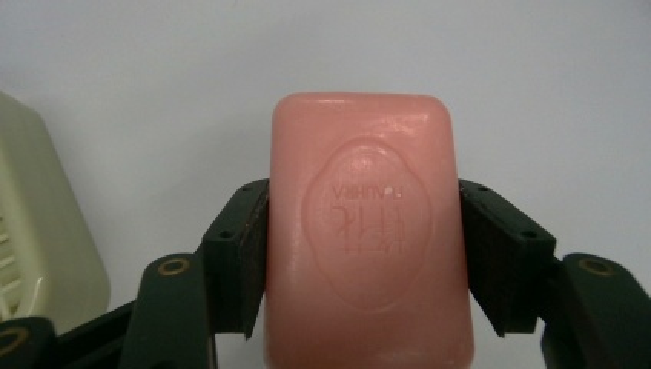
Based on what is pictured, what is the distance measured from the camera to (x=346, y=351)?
7.4 cm

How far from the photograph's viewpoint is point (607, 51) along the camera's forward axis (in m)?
0.20

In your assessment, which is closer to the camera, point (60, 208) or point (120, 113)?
point (60, 208)

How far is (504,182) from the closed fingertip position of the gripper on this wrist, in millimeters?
93

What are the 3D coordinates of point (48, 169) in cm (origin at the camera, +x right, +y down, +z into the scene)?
(-11.8, -0.6, 14.0)

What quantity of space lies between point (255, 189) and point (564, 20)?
0.22 metres

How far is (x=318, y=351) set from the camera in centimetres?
7.4

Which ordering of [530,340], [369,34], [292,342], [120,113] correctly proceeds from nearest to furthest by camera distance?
[292,342] < [530,340] < [120,113] < [369,34]

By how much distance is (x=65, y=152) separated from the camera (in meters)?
0.15

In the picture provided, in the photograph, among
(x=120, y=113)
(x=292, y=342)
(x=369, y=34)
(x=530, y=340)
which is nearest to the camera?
(x=292, y=342)

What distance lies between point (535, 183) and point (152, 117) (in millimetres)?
192

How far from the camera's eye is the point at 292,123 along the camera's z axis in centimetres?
8.5

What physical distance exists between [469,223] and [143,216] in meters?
0.13

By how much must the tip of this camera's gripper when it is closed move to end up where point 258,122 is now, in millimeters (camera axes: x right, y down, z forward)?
(-43, -39, 53)

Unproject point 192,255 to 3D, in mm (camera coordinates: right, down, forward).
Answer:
(-27, 15, 68)

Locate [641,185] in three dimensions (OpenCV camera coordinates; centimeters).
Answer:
(16.0, 0.0, 16.8)

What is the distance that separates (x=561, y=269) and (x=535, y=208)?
10.9 cm

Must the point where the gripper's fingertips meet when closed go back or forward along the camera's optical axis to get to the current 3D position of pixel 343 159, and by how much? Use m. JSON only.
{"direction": "back", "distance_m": 0.032}

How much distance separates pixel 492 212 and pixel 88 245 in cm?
15.1

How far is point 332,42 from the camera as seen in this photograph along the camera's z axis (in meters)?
0.18

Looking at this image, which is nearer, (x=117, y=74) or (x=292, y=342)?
(x=292, y=342)

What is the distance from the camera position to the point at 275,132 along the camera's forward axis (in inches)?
3.39

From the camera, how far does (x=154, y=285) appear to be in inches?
2.36

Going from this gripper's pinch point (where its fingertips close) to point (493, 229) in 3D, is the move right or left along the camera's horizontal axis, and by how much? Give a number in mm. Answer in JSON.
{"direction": "right", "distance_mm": 28}

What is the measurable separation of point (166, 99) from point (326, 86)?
0.08m

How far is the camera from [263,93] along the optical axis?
0.17 metres

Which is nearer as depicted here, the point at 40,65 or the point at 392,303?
the point at 392,303
